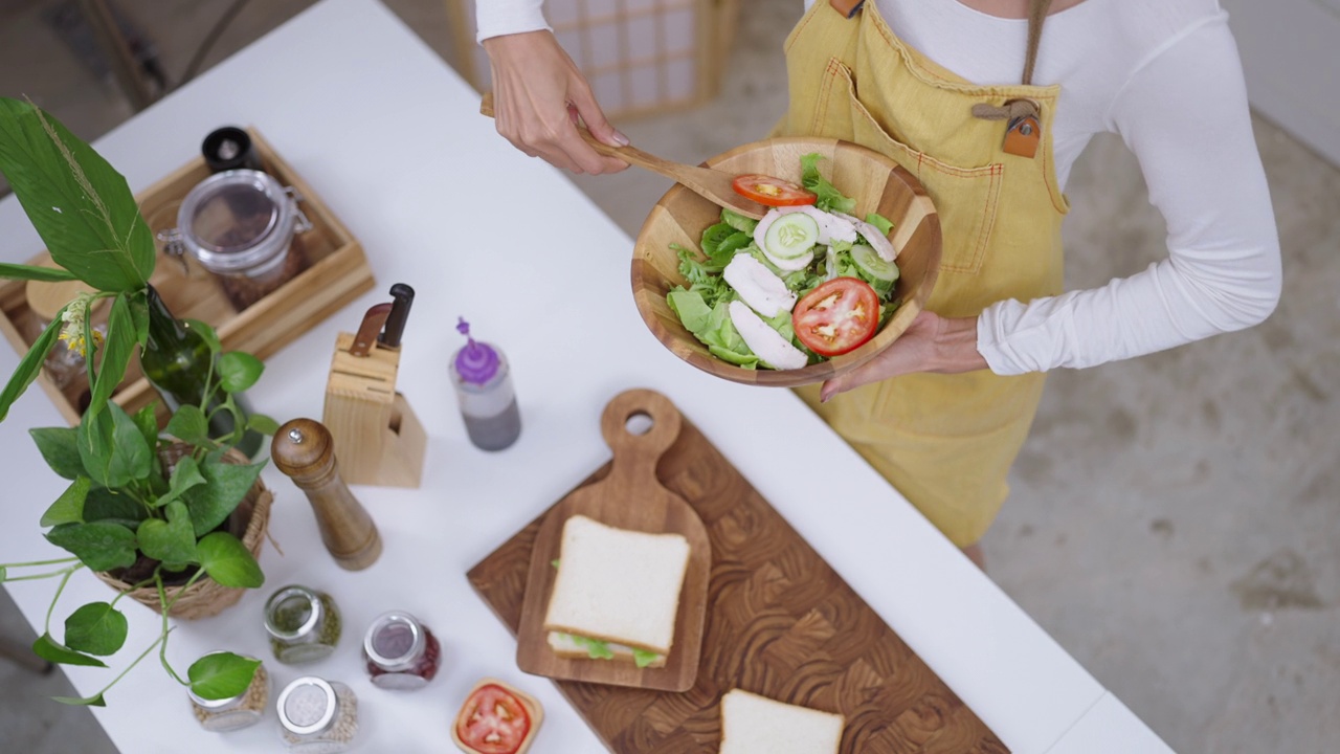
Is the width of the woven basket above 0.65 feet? no
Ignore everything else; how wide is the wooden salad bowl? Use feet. approx. 0.8 feet
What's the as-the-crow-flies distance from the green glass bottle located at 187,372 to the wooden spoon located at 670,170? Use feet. approx. 1.5 feet
